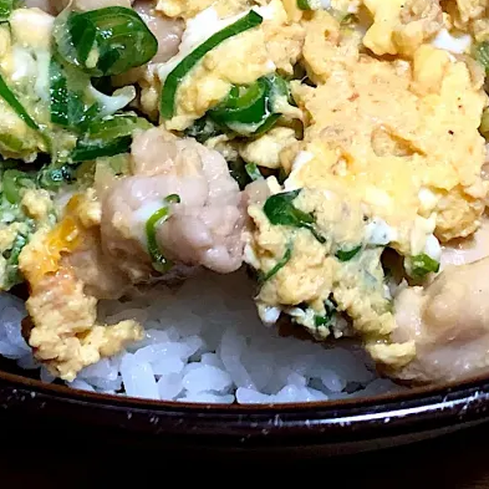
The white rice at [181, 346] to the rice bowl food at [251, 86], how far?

Estimated: 39 mm.

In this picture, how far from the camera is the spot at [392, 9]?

About 210 mm from the camera.

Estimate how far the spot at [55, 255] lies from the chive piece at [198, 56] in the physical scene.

They're about 31 mm apart.

